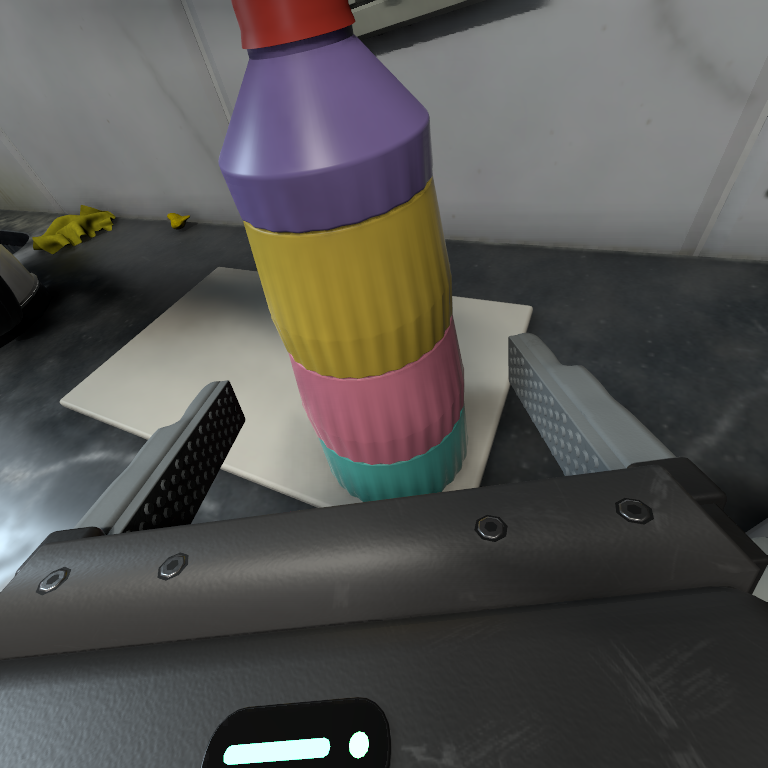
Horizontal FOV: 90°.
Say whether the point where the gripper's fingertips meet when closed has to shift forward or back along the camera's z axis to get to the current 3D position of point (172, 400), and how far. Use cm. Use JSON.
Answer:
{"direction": "forward", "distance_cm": 13.3}

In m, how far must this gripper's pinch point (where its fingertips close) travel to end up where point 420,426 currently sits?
0.029

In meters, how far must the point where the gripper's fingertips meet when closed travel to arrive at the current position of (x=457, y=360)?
0.040

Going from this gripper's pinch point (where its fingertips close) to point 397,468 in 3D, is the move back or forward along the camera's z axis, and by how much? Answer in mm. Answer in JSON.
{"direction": "forward", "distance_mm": 23}

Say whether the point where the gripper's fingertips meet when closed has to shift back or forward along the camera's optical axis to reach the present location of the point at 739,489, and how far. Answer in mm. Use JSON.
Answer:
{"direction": "forward", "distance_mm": 36}

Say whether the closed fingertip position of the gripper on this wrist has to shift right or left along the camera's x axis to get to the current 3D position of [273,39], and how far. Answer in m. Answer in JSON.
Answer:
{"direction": "left", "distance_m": 0.019}

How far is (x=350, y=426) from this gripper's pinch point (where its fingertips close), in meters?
0.021

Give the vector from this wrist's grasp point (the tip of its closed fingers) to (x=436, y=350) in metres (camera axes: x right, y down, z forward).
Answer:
(0.026, -0.011, -0.009)

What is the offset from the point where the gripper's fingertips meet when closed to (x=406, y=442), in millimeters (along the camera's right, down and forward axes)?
(15, 26, 9)

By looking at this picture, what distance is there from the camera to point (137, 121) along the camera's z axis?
1.472 feet

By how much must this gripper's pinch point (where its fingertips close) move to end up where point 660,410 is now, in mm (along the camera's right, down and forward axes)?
(169, 17, 72)

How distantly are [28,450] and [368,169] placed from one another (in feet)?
1.118

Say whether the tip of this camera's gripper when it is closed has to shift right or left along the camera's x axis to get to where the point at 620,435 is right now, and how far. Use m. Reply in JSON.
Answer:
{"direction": "right", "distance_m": 0.060}

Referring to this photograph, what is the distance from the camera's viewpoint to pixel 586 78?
26.4cm

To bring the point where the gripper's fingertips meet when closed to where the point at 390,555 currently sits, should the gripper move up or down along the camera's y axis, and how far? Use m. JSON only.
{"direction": "down", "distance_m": 0.027}

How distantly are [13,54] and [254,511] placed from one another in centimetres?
63.2

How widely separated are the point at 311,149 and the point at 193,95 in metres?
0.430

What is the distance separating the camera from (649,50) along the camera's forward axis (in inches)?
9.55

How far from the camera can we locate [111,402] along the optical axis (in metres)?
0.295

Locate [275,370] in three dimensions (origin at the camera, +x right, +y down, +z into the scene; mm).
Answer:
(-82, -10, 290)
